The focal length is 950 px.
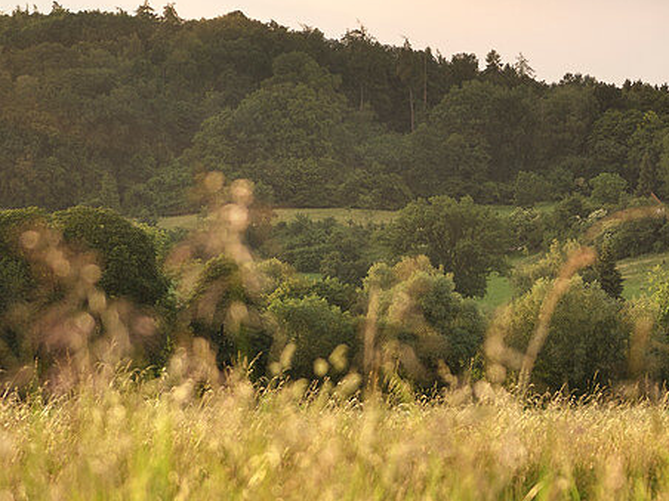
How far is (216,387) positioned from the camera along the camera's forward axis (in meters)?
7.51

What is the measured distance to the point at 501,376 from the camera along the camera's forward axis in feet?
20.6

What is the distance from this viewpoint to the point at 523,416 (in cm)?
990

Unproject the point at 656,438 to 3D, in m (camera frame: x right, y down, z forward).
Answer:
(3.32, 1.94, 9.32)

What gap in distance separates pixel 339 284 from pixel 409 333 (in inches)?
652

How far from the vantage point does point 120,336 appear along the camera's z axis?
653 centimetres

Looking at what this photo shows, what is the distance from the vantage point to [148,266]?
157ft

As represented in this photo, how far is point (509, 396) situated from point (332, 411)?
1341 millimetres

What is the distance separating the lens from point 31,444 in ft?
19.9

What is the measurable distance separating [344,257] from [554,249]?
61.9ft

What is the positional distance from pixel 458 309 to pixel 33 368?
1555 inches

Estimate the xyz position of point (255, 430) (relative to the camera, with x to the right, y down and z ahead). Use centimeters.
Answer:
(-48, 112, 598)

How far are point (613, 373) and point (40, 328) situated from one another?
22947 mm

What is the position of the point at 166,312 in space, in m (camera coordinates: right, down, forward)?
(-7.47, 2.97, 45.61)

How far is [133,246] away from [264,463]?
4366 centimetres

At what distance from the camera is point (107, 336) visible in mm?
8170

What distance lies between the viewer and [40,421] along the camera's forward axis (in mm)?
7107

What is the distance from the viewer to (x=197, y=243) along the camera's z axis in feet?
163
